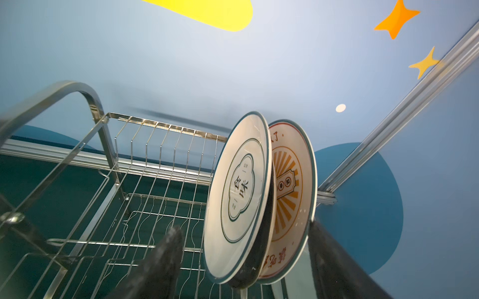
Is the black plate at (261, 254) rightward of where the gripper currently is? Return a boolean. True
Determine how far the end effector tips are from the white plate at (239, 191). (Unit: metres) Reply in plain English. The gap from the gripper tips to the white plate at (239, 191) is around 0.159 m.
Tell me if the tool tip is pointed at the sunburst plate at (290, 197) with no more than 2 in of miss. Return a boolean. False
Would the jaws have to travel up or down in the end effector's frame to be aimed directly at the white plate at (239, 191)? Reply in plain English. In the gripper's frame, pointing straight at the white plate at (239, 191) requires the gripper to move down.
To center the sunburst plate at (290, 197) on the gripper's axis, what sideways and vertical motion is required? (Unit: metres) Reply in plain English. The in-plane displacement from the gripper axis to the sunburst plate at (290, 197) amounts to 0.061 m right and 0.065 m down.
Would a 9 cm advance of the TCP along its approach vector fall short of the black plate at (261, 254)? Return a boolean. False
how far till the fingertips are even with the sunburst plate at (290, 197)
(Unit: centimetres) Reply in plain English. Along the gripper's pointing direction, the sunburst plate at (290, 197) lies ahead of the fingertips by 9.5 cm.
